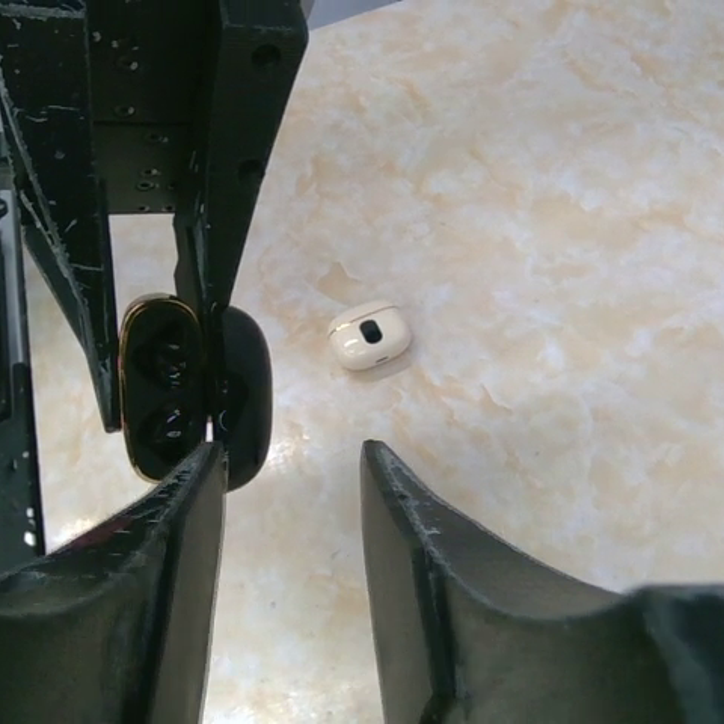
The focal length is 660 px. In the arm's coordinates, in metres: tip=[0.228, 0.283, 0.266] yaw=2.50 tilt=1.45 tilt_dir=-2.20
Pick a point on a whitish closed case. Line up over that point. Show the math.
Whitish closed case: pixel (370, 335)
Where the gripper would land: (360, 653)
Gap right in the image ≈ 0.017 m
Gap up in the image ≈ 0.194 m
Image right, in the arm's axes = (cos(yaw), sin(yaw)) = (cos(2.50), sin(2.50)) = (-0.801, 0.598)
Image up, in the arm's axes = (-sin(yaw), cos(yaw)) = (-0.598, -0.801)
Move = gap right × image right + gap up × image up = 0.017 × (-0.801, 0.598) + 0.194 × (-0.598, -0.801) = (-0.130, -0.145) m
New position = tip + move = (0.228, 0.283) + (-0.130, -0.145) = (0.098, 0.138) m
Length of the move = √((-0.130)² + (-0.145)²) = 0.195 m
Lined up to begin with (within 0.02 m)? 0.195 ≥ 0.02, so no
